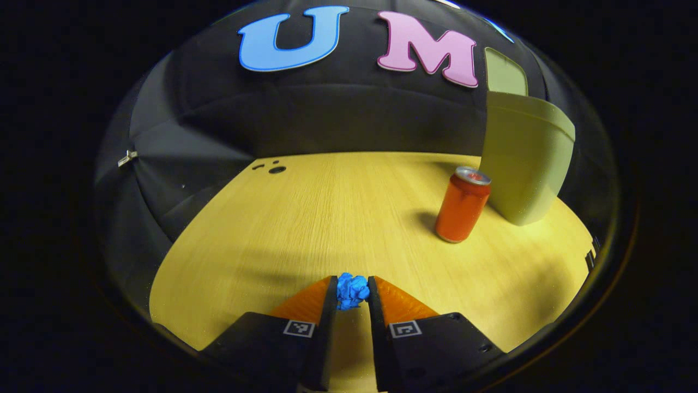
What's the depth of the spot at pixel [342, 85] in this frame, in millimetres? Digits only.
375

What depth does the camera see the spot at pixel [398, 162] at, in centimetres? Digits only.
50.6

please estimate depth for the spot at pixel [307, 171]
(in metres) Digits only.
0.455

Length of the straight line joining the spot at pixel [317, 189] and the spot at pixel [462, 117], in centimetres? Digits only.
54.1

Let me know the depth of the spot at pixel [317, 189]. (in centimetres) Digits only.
37.2

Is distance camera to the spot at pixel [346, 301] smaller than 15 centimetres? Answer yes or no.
yes

